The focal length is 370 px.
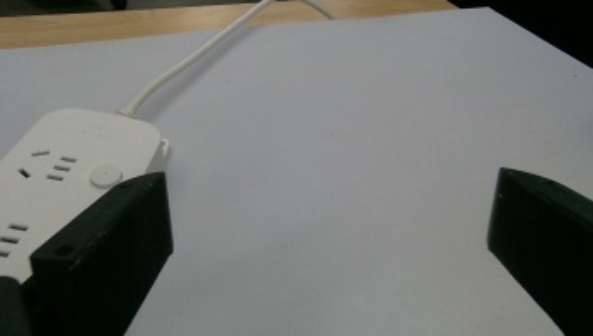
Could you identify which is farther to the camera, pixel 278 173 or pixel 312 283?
pixel 278 173

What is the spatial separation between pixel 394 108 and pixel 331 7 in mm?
247

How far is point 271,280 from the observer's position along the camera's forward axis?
201mm

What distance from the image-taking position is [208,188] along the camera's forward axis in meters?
0.23

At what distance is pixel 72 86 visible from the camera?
10.68 inches

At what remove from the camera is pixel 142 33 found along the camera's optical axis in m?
0.38

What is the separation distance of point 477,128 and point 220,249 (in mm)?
263

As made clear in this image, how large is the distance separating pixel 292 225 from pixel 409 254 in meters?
0.07

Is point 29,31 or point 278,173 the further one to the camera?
point 29,31

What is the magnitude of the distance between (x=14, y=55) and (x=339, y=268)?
0.961 ft

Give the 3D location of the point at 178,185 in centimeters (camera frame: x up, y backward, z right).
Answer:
(-1.1, -23.2, -7.5)

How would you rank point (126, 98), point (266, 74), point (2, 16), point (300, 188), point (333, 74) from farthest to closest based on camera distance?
point (2, 16) > point (333, 74) > point (266, 74) > point (126, 98) > point (300, 188)

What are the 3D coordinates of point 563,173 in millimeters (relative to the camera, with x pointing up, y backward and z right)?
(-4, -319, 230)

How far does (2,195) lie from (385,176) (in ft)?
0.75

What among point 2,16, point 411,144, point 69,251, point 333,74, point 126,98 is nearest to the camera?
point 69,251

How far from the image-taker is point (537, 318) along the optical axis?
21.5 centimetres

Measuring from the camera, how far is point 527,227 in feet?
0.27

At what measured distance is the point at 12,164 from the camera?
0.18m

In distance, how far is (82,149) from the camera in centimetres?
19.3

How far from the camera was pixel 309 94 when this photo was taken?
326mm

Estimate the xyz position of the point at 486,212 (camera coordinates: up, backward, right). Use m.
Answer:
(-0.032, -0.268, 0.137)

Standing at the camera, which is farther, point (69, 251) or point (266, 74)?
point (266, 74)

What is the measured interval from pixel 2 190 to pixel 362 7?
1.638ft
